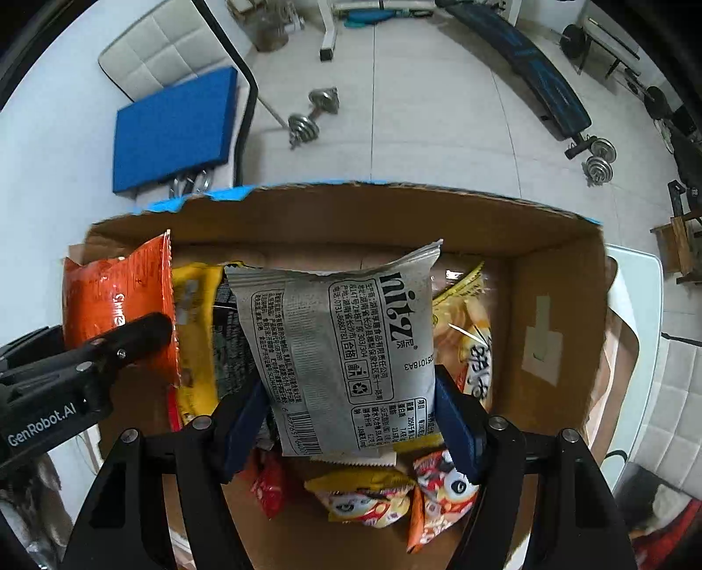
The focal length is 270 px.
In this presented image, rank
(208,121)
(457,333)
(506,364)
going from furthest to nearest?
(208,121) > (506,364) > (457,333)

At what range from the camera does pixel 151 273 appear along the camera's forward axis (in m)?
0.12

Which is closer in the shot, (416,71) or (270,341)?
(270,341)

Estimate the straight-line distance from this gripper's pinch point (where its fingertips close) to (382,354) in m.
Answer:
0.04

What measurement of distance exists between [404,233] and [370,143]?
0.97 metres

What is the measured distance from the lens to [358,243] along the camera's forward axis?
0.621 feet

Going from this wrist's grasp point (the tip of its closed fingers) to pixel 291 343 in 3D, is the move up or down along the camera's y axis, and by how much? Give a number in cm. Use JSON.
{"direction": "up", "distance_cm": 2.0}

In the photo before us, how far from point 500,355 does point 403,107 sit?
112.0 centimetres

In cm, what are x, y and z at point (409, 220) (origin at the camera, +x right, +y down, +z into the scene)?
(3.0, -3.8, 12.9)

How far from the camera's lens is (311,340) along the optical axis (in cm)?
9.4

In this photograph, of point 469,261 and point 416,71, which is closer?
point 469,261

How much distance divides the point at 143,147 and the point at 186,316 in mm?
691

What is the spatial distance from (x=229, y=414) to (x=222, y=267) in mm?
152

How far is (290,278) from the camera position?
9.9 centimetres

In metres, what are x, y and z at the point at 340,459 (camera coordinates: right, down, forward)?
(-0.006, 0.123, 0.179)

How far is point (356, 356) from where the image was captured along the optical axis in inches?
3.70

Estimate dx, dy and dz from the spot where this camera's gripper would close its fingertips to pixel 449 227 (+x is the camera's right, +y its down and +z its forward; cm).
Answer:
(5.1, -7.3, 0.1)

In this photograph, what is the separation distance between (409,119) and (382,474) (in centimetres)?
115.4

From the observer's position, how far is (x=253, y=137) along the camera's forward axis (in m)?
1.02

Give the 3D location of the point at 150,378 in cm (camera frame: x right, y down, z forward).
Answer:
(-20.2, 8.2, 21.4)

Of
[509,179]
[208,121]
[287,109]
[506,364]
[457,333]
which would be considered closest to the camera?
[457,333]

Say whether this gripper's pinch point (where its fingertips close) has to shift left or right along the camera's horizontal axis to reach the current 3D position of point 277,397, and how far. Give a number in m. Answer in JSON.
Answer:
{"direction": "left", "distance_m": 0.029}

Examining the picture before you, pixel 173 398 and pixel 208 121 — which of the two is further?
pixel 208 121

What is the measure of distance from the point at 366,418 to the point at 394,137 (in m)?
1.08

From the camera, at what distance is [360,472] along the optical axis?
173 mm

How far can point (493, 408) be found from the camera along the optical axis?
0.18 m

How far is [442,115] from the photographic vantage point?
2.905 ft
